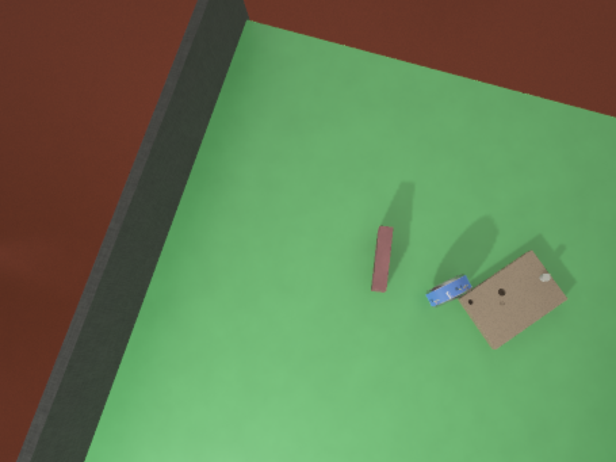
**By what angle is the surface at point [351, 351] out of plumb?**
90 degrees.

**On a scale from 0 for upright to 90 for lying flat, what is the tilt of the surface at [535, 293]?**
90 degrees.

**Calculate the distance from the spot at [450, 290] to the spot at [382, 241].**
156 mm.

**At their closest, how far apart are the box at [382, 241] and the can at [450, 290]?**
77 mm.

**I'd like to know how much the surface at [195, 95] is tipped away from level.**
90 degrees.

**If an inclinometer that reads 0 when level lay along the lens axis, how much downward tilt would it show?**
78 degrees.

